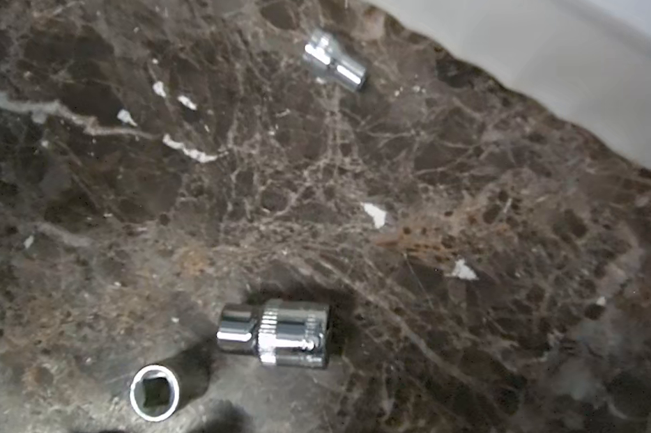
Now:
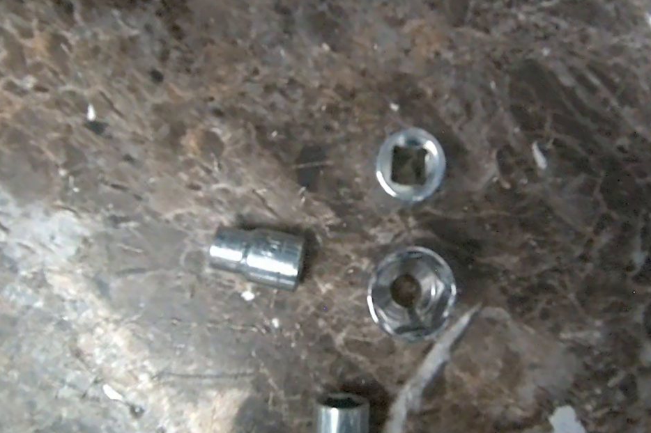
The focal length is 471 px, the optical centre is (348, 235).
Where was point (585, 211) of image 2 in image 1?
[337, 374]
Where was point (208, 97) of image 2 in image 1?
[37, 341]
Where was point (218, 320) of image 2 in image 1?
out of view
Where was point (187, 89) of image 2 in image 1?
[21, 338]
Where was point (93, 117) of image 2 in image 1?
out of view
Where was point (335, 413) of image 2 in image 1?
out of view
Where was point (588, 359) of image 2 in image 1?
out of view
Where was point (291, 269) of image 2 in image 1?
out of view
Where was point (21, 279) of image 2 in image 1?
out of view
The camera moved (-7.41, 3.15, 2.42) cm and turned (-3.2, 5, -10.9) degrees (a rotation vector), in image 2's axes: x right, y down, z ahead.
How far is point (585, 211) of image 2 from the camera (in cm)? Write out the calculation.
Match in image 1: (337, 374)
Lens distortion: small, but non-square pixels can throw off triangulation
Estimated depth: about 10.7 cm
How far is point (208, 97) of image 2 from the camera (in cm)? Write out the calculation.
Match in image 1: (37, 341)
Lens distortion: small, but non-square pixels can throw off triangulation
Estimated depth: about 10.5 cm
